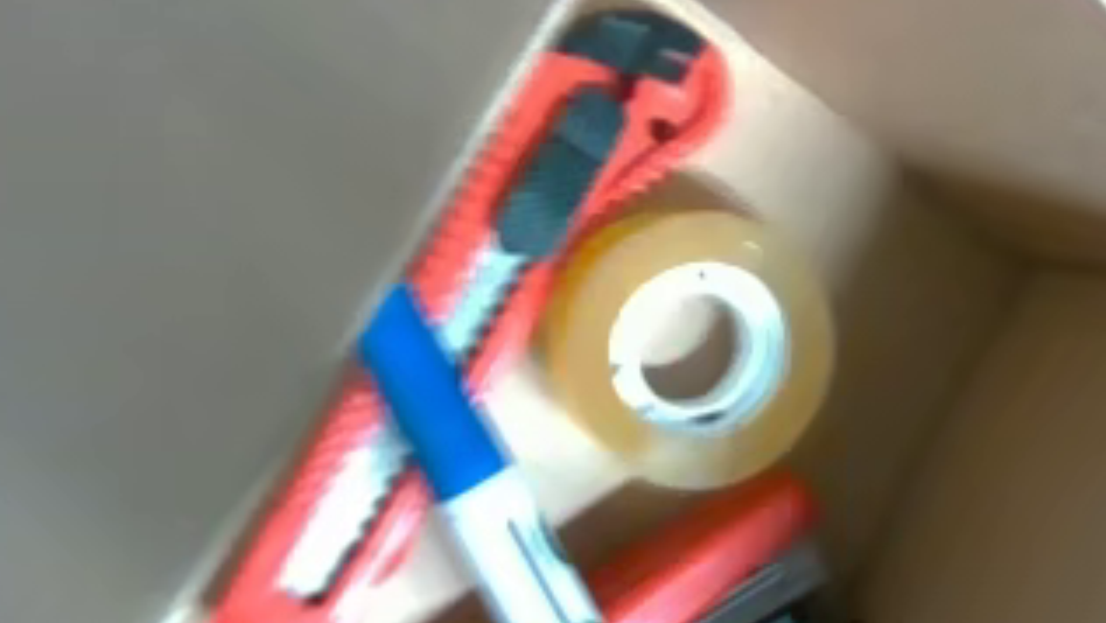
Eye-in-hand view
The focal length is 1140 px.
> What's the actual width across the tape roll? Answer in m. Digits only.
0.058
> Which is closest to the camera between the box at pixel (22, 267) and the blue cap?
box
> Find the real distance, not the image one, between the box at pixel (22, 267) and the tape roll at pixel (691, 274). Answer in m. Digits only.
0.117
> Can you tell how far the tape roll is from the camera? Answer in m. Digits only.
0.223
